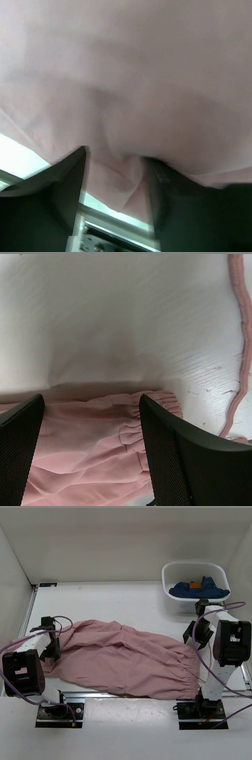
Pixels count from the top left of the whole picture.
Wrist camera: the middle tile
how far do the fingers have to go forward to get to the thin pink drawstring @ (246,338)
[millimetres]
Approximately 21 mm.
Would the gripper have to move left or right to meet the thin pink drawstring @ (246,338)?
Going by the photo, right.
